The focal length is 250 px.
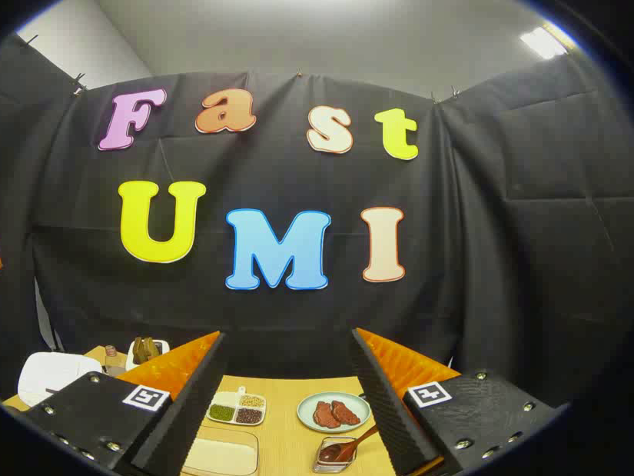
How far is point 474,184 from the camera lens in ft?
2.832

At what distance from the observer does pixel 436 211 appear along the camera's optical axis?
938 millimetres

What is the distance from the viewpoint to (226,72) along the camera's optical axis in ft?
2.605

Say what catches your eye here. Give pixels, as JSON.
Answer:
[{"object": "table", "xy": [292, 442]}]

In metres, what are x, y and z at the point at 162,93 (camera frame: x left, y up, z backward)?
(0.616, 0.685, -0.707)

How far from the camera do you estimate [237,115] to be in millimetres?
787

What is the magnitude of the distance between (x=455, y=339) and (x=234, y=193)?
41.48 inches

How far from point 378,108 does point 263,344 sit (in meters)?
1.181

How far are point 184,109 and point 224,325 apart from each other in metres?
0.931

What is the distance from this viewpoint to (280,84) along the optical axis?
84.7 cm

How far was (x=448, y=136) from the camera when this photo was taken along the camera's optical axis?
3.192 ft

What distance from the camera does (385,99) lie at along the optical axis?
970mm

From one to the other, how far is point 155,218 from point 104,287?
368mm

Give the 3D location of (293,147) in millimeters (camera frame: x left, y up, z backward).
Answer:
(76, 370, -836)

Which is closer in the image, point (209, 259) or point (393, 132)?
point (209, 259)

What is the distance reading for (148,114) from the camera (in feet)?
2.263

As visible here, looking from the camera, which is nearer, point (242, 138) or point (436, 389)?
point (436, 389)

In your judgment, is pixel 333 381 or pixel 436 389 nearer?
pixel 436 389
